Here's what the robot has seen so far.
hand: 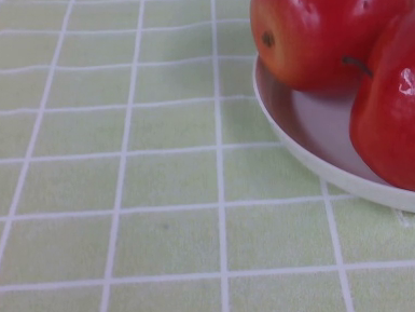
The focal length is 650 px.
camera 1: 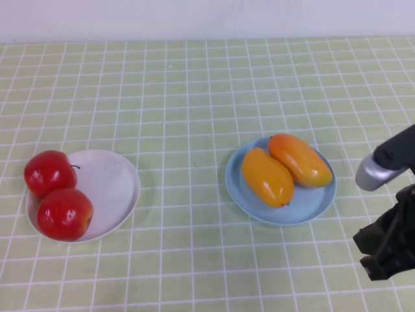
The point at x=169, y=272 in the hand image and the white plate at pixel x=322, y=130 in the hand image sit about 11.0 centimeters from each other.
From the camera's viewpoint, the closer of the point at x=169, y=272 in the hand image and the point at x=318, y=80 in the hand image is the point at x=169, y=272 in the hand image.
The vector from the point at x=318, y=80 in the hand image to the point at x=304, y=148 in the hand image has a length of 3.3 centimeters.
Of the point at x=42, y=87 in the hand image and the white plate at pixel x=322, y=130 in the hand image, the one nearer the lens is the white plate at pixel x=322, y=130 in the hand image.
